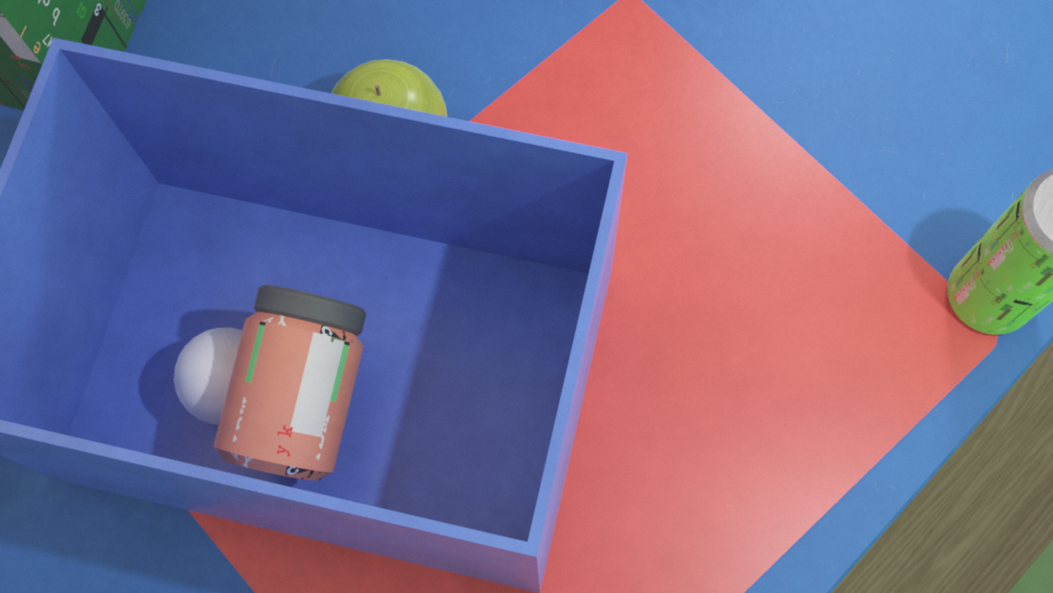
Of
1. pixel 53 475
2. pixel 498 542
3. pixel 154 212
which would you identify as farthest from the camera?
pixel 154 212

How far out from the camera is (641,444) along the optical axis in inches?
28.48

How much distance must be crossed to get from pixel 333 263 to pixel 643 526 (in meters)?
0.25

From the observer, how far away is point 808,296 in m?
0.75

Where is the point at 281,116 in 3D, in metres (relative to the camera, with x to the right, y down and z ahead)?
(-0.128, -0.094, 0.638)

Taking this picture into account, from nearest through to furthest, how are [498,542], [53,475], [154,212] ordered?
[498,542] < [53,475] < [154,212]

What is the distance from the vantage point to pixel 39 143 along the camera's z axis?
0.62 m

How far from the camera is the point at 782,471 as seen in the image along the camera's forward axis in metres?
0.72

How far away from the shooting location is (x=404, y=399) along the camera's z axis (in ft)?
2.40

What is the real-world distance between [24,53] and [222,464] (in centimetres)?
26.7

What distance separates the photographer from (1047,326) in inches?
29.27

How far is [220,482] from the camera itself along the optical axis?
1.801 ft

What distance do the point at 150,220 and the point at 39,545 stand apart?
8.20 inches

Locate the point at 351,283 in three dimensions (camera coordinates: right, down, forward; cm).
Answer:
(-10.8, -0.8, 75.6)

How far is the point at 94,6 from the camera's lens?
762 millimetres

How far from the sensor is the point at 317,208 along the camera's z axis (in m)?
0.76

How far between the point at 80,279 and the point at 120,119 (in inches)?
3.74

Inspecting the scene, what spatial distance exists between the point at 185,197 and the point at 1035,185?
0.50 metres

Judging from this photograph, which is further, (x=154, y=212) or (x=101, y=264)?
(x=154, y=212)

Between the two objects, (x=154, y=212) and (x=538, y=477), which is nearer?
(x=538, y=477)

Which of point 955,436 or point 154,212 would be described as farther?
point 154,212

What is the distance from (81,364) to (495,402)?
0.812 feet

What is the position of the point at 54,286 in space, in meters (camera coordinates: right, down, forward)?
(-0.260, -0.006, 0.671)
